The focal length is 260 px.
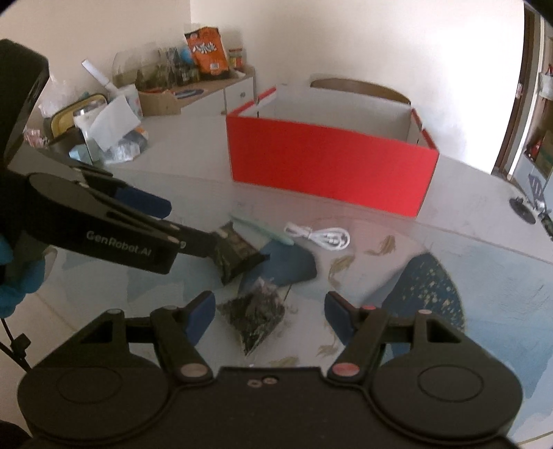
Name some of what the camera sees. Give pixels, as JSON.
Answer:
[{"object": "clear herb bag", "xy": [258, 316]}]

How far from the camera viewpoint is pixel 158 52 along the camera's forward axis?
771mm

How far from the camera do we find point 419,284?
0.24m

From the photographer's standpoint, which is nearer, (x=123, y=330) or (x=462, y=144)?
(x=123, y=330)

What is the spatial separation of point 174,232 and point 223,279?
10.2cm

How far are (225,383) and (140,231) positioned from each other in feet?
0.28

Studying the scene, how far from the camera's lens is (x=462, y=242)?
0.929 feet

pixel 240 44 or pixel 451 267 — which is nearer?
pixel 451 267

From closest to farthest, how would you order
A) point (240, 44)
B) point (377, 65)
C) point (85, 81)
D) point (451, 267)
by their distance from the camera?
point (451, 267) → point (85, 81) → point (377, 65) → point (240, 44)

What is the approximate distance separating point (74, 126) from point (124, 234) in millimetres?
590

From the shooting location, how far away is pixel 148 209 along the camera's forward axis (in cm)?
20.1

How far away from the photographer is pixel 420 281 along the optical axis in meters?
0.24

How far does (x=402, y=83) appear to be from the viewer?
86.4 cm

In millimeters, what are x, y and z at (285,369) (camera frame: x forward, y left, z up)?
(58, -4, -33)

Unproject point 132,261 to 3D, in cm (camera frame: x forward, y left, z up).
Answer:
(11.2, 6.8, -1.2)

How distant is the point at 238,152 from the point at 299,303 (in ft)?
0.72

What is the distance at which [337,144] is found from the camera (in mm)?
284

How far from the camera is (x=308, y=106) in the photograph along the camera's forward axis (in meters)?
0.45
